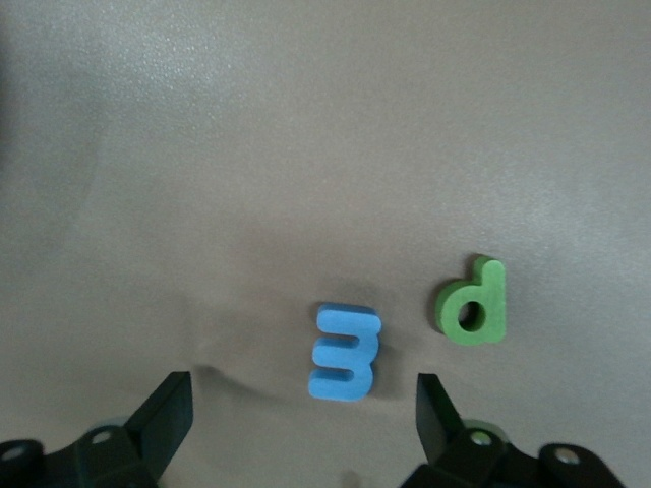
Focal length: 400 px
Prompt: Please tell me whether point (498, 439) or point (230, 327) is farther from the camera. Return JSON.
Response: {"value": "point (230, 327)"}

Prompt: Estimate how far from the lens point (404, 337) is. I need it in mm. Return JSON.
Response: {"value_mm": 156}

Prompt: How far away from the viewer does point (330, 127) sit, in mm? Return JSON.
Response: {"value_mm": 140}

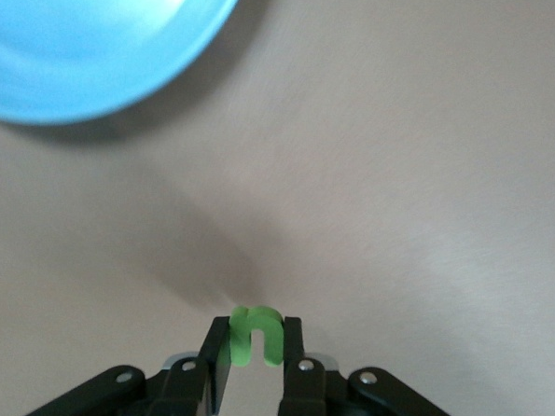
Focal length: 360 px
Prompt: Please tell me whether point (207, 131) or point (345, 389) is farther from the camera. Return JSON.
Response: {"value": "point (207, 131)"}

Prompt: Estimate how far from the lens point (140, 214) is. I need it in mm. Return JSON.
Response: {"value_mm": 184}

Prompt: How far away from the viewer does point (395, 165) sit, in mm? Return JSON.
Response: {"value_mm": 176}

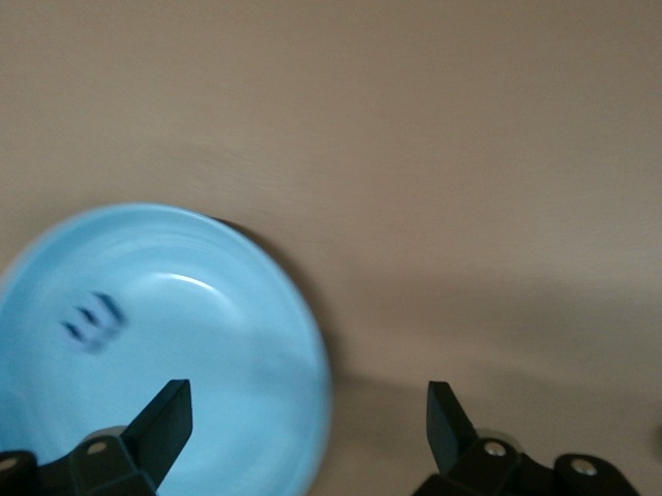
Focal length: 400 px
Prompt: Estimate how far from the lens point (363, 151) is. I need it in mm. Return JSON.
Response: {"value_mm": 226}

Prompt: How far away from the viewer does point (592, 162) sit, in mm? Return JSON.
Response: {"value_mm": 214}

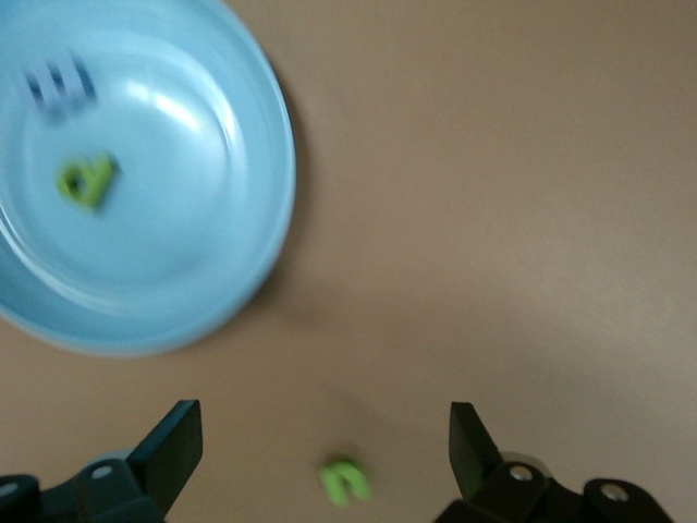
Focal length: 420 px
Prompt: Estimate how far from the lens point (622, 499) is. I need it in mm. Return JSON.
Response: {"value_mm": 93}

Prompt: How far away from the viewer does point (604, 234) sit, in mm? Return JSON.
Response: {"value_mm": 241}

